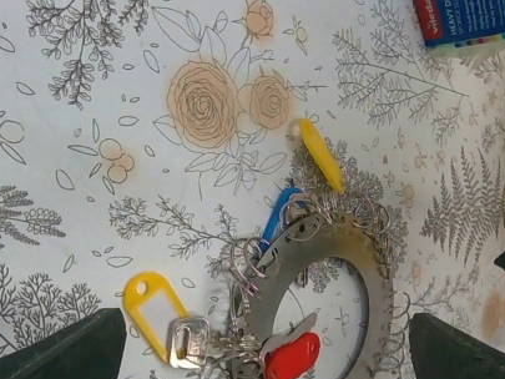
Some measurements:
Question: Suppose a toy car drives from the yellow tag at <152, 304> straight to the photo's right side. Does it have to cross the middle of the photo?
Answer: yes

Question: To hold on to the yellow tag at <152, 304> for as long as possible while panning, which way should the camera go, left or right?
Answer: left

